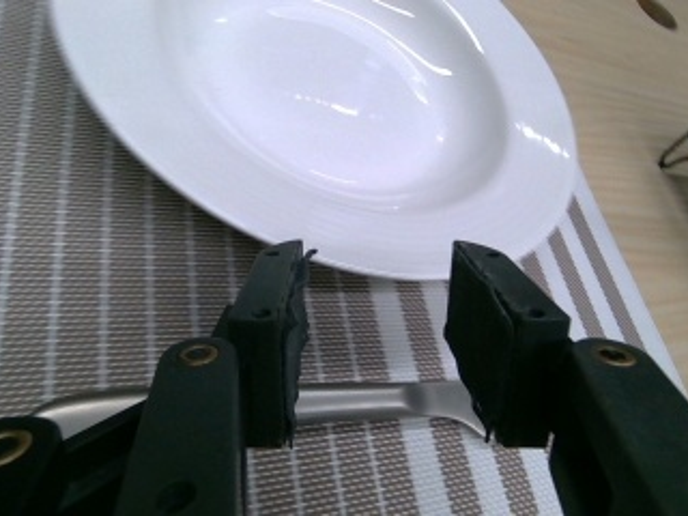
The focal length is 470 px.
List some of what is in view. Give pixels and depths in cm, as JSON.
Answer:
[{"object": "knife", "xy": [390, 398], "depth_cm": 15.5}]

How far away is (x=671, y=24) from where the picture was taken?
43.9 centimetres

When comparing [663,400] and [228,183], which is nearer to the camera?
[663,400]

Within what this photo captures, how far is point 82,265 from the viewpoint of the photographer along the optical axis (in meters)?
0.139

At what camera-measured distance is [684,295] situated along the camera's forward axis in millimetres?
246

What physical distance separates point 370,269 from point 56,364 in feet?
0.292

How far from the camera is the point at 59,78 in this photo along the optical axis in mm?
164

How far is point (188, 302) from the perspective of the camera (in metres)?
0.146

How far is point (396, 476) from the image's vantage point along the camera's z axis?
0.145m

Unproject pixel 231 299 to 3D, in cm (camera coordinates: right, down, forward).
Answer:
(-3.7, 1.4, 15.1)

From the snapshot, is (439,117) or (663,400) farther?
(439,117)

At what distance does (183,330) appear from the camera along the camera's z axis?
141mm

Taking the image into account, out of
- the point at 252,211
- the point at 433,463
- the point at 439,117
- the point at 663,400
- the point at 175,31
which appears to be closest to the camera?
the point at 663,400

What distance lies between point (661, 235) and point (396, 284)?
0.600 ft

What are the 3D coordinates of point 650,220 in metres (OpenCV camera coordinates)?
(0.176, -0.022, 0.267)

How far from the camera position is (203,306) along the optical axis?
5.77 inches

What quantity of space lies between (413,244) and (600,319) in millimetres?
119

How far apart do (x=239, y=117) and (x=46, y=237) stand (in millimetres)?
81
